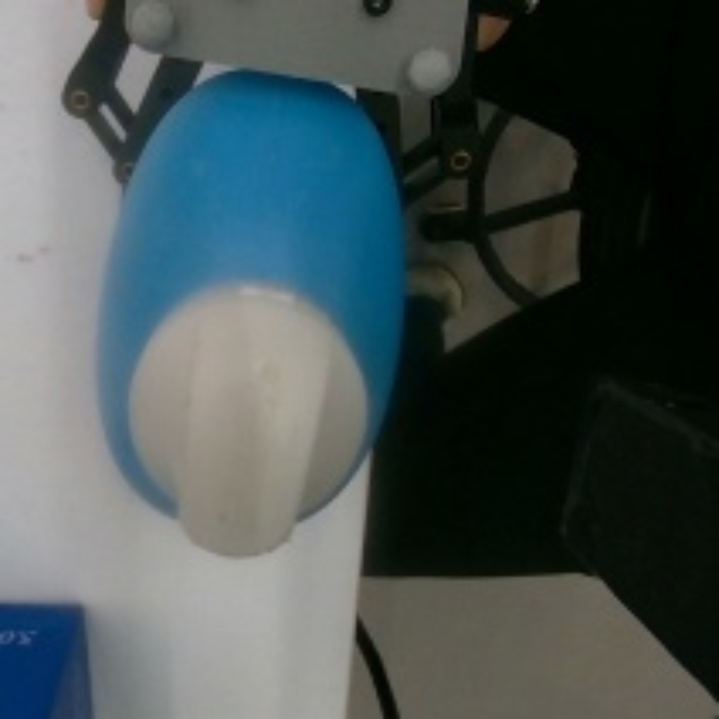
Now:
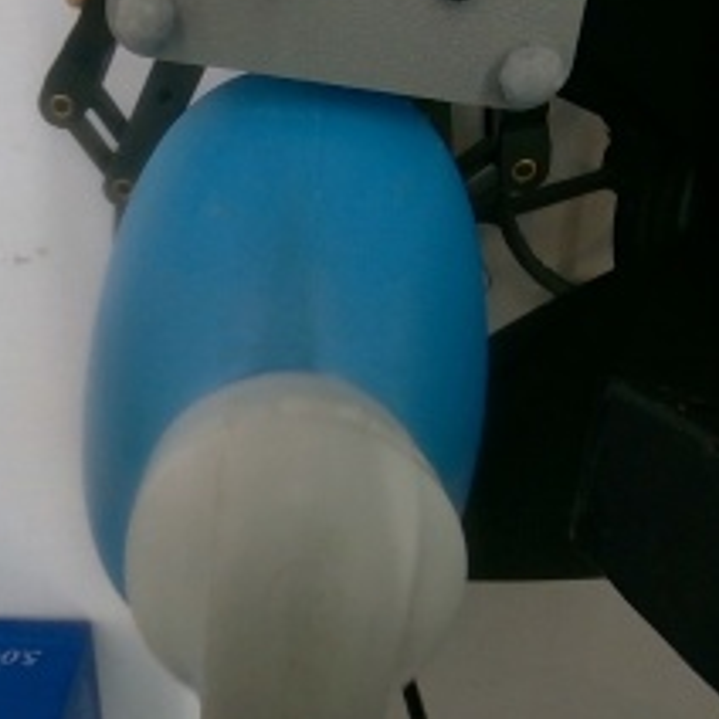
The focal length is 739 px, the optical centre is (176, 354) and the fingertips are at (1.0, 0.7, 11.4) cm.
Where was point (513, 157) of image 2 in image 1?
[451, 150]
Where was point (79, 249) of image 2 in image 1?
[80, 246]
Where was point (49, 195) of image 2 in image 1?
[52, 197]
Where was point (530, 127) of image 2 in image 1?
[465, 124]
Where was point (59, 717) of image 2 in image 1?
[53, 693]
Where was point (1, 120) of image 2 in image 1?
[9, 127]
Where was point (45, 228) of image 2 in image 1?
[48, 229]
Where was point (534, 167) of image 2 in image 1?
[469, 159]
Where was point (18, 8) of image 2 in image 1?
[29, 24]
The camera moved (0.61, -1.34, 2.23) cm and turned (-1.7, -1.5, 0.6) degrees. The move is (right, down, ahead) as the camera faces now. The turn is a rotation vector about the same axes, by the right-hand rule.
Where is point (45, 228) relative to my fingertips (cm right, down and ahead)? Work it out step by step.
Match in image 1: (48, 229)
Lens distortion: small
Without the rotation = (48, 229) rotated by (1.7, 1.5, -0.6) degrees = (66, 208)
Parallax in x = 66 − 45 = 21 px
Pixels from centre = 66 − 176 = -110 px
Depth = (focal length × move right − pixels from centre × move ahead) / parallax = (739 × 0.61 − (-110) × 2.23) / 21 = (450.79 − (-245.3)) / 21 = 696.09 / 21 = 33.1 cm
Right of the camera = (x − centre x) × depth / focal length = (45 − 176) × 33.1 / 739 = -5.9 cm
Down from the camera = (y − centre y) × depth / focal length = (228 − 354) × 33.1 / 739 = -5.6 cm
Offset = (right, down, depth) − fingertips = (-5.9, -5.6, 33.1) − (1.0, 0.7, 11.4) = (-6.9, -6.3, 21.7) cm
Would the fingertips close on that exact spot? no
